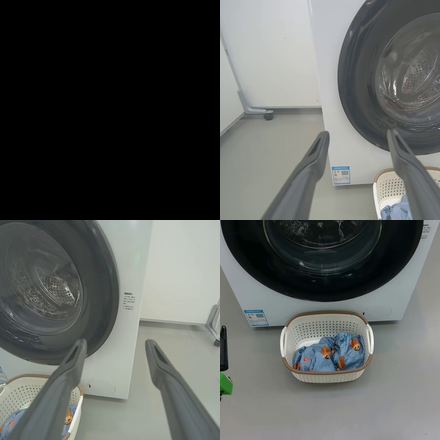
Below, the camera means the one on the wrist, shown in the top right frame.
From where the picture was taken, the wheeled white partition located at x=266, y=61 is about 93.4 cm away.
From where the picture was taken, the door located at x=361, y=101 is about 39.2 cm away.
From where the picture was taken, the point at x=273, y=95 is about 103.7 cm away.
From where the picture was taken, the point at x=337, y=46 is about 34.1 cm away.
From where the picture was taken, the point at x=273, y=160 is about 76.6 cm away.
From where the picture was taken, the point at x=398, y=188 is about 51.1 cm away.
